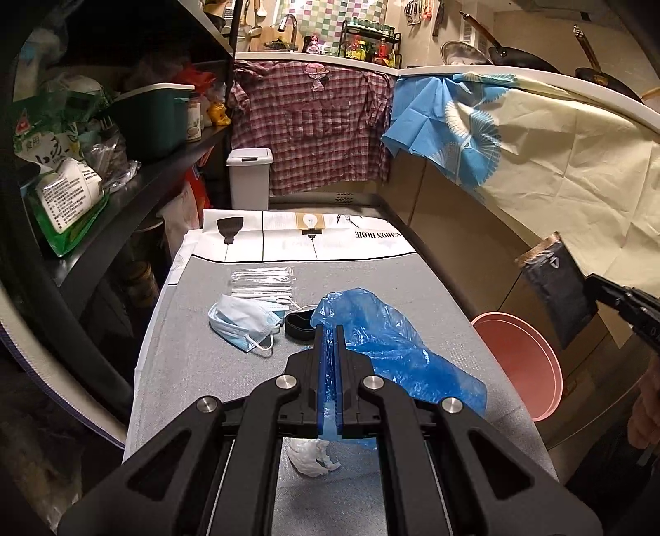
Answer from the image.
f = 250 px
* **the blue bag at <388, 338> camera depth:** 5.1 inches
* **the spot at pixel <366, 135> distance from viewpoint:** 45.0 inches
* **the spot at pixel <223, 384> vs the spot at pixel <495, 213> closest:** the spot at pixel <223, 384>
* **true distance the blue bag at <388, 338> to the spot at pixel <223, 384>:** 8.1 inches
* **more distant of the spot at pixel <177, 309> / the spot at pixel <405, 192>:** the spot at pixel <405, 192>
